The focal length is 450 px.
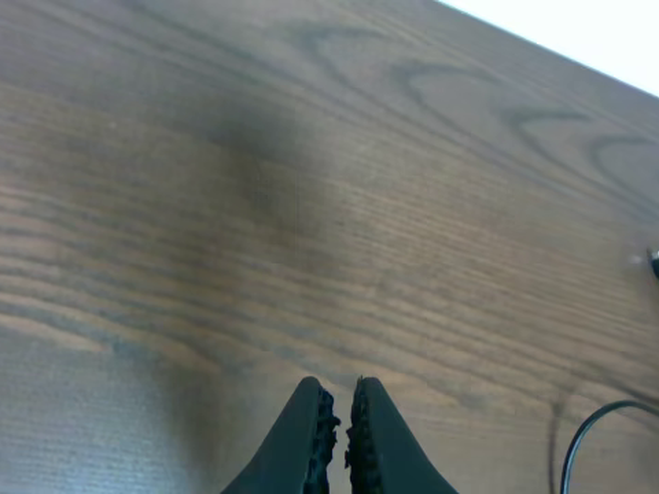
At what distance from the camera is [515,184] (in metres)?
0.372

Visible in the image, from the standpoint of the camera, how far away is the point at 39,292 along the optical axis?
0.791 ft

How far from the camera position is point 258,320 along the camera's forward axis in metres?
0.273

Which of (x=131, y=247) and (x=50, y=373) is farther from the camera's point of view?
(x=131, y=247)

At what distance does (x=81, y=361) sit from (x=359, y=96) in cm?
25.8

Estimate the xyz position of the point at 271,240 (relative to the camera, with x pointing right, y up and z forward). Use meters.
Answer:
(-0.037, 0.004, 0.290)

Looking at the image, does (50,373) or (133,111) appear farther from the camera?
(133,111)

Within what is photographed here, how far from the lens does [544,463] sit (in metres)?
0.306

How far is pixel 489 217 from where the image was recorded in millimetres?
353

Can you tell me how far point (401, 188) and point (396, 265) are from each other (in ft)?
0.199

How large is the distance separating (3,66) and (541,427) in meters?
0.422

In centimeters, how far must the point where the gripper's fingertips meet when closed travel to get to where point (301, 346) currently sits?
18.5

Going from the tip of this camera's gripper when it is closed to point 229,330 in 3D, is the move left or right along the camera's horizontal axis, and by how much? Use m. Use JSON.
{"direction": "left", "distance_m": 0.061}

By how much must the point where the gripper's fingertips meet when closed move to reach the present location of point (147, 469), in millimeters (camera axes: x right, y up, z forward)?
(-96, -82, 138)

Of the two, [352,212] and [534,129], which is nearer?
[352,212]

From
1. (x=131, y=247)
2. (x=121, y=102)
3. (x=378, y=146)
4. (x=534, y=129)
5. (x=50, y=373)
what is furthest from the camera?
(x=534, y=129)

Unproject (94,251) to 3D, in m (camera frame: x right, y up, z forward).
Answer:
(-0.133, -0.003, 0.255)

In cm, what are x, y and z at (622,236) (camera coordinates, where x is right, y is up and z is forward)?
(26.7, 0.9, 39.6)

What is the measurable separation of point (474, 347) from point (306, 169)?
17.4 centimetres

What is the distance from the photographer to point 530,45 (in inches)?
16.93

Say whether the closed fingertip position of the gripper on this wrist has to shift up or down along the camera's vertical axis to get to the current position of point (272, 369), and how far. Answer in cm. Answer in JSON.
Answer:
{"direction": "down", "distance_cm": 3.9}

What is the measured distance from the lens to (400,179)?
1.102 ft

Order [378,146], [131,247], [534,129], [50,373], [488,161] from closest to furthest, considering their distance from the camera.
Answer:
[50,373] → [131,247] → [378,146] → [488,161] → [534,129]

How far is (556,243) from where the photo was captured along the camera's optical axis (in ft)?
1.207

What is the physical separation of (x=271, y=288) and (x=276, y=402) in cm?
6.8

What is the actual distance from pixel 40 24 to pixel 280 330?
0.244 metres

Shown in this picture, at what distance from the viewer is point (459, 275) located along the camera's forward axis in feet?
1.077
